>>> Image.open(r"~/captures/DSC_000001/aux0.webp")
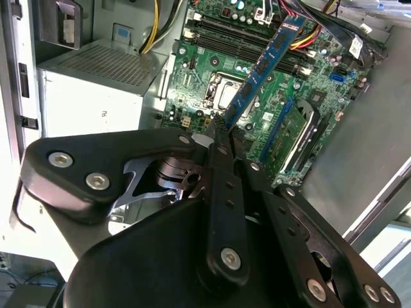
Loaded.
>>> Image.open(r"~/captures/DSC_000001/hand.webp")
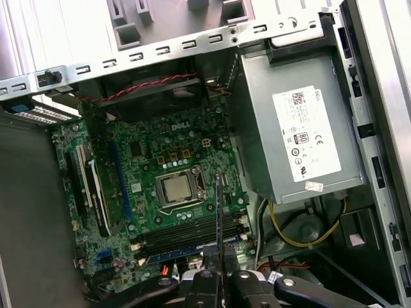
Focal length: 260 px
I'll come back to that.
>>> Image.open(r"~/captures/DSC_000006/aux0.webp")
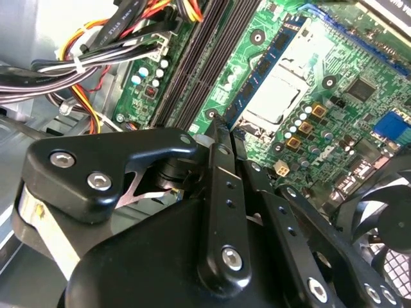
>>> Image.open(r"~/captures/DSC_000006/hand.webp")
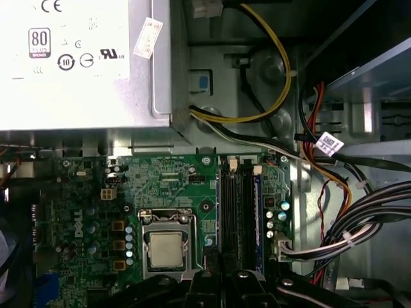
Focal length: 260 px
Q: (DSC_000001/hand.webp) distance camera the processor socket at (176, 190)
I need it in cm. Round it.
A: 35
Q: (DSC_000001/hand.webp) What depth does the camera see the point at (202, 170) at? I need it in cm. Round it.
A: 36
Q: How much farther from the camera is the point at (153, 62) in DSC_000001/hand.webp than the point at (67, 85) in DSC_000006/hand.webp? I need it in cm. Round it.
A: 11
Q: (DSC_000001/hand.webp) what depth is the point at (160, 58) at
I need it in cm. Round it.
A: 21
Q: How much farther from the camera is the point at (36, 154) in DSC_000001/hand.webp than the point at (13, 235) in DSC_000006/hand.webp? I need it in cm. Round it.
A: 14
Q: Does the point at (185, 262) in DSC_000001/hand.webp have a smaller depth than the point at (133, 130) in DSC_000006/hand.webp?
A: No.
